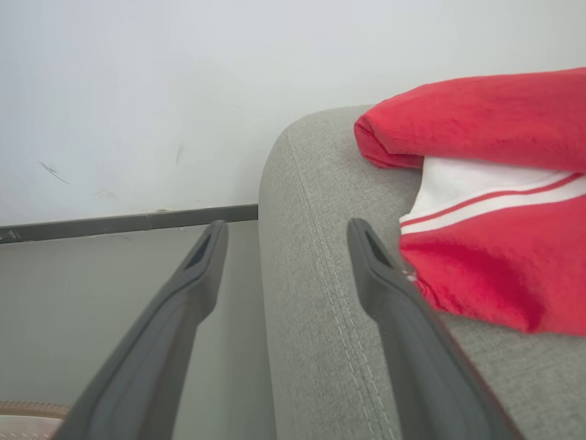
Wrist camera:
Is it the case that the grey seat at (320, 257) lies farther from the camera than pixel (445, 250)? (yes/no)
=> yes
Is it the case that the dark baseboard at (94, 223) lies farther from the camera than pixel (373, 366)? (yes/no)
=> yes
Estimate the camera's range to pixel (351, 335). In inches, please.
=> 6.6 inches
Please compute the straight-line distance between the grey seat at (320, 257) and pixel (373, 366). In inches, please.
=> 3.5 inches
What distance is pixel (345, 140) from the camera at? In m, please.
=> 0.317 meters
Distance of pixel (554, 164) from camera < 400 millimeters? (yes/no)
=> yes
